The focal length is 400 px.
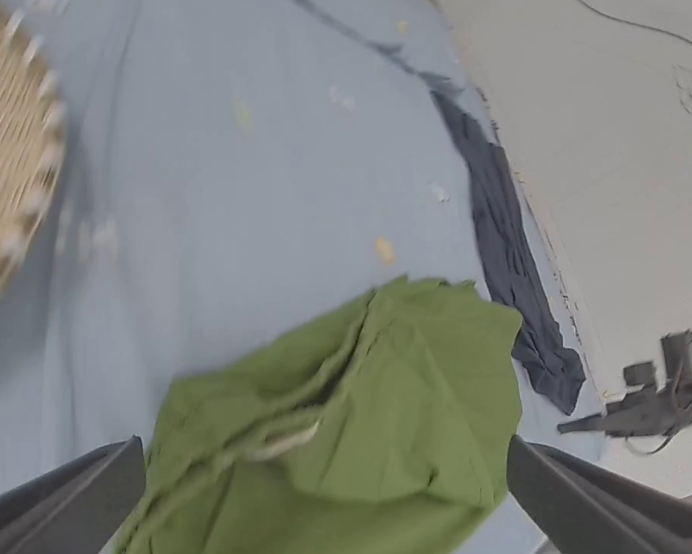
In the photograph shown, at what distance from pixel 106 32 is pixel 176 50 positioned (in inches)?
2.96

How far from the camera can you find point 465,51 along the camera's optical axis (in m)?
1.295

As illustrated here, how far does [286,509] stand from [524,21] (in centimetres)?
148.8

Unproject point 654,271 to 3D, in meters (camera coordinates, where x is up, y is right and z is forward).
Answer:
(0.004, 0.761, 0.836)

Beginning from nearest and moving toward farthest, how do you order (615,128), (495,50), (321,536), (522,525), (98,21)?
(321,536) < (98,21) < (522,525) < (615,128) < (495,50)

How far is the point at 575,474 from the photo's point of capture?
0.232 feet

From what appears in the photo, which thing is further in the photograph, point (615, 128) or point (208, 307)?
point (615, 128)

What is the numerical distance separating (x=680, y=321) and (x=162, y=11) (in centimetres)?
115.9

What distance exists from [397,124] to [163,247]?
1.633 ft

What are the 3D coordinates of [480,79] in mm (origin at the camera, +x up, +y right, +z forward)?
(678, 473, 1243)

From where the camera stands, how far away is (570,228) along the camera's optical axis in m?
1.003

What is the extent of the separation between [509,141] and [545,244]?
0.361 meters

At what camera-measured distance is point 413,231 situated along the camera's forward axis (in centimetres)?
54.1

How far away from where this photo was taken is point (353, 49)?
654 mm

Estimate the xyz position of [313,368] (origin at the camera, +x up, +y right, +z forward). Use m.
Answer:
(-0.067, -0.023, 0.286)

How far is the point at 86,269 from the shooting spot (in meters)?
0.228

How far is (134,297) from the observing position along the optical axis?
24.7cm

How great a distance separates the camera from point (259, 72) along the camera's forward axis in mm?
434

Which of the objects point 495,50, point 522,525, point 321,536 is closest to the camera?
point 321,536

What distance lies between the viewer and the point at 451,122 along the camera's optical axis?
2.733ft

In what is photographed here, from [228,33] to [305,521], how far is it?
1.672 ft

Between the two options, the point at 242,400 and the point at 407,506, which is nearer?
the point at 242,400

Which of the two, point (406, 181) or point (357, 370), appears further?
point (406, 181)
